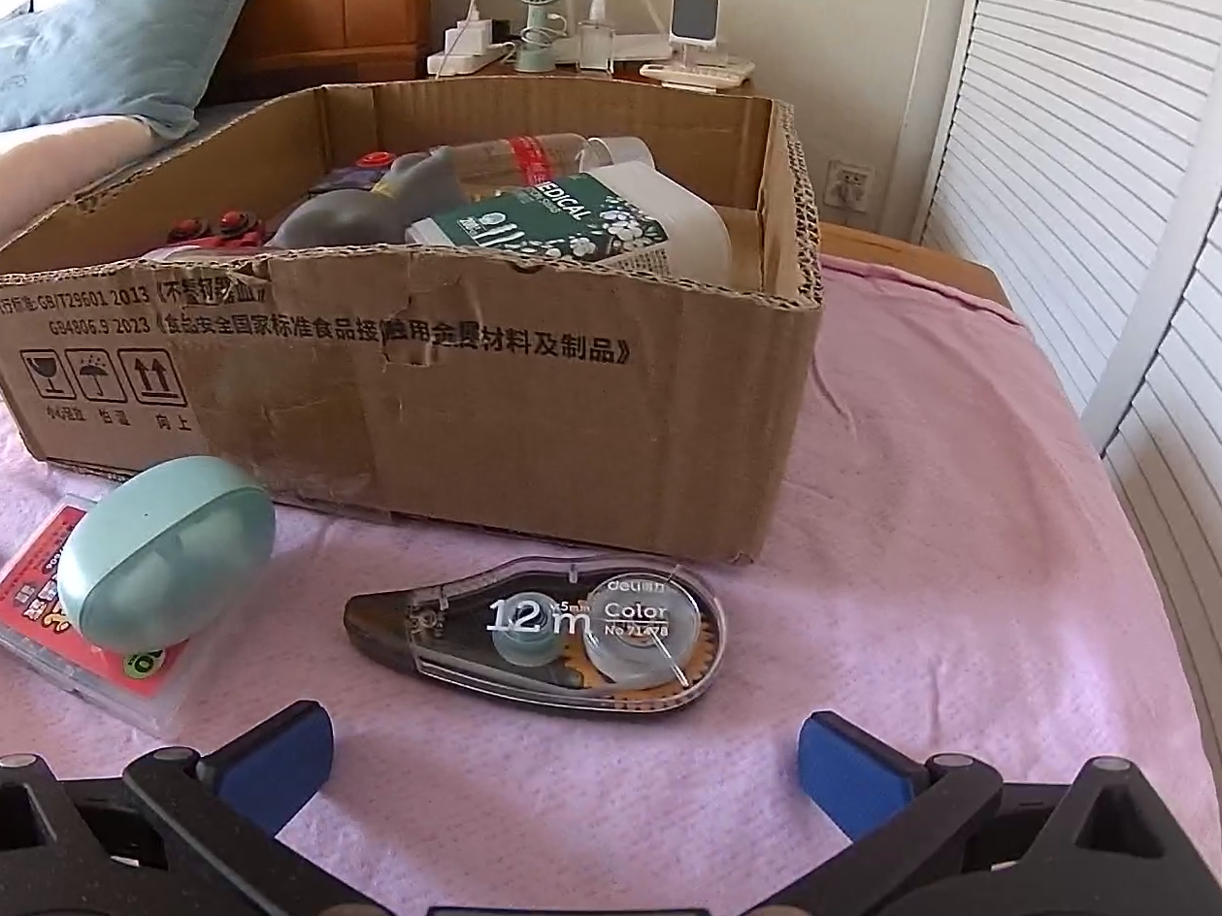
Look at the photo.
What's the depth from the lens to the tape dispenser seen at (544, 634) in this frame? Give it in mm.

Estimated at 153 mm.

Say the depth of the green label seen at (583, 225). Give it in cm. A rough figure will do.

Estimated at 19 cm.

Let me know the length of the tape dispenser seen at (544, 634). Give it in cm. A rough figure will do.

Around 8 cm long.

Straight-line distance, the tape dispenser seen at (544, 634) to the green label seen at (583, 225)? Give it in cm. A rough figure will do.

Roughly 12 cm.

